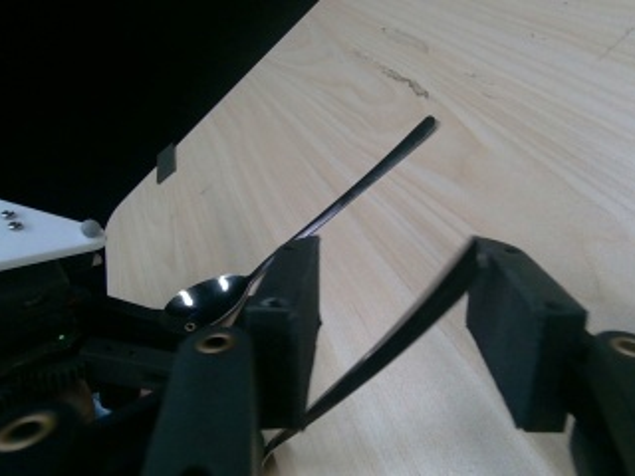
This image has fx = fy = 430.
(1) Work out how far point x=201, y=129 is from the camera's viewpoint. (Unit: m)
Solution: Roughly 0.394 m.
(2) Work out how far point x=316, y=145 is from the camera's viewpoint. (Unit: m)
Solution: Roughly 0.274 m.
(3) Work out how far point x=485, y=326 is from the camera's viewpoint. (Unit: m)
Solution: Roughly 0.091 m.
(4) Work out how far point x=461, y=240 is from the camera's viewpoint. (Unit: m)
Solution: Roughly 0.177 m.
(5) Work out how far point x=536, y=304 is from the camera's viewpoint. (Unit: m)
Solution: Roughly 0.068 m.
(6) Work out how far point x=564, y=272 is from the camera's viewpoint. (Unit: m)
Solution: Roughly 0.146 m.
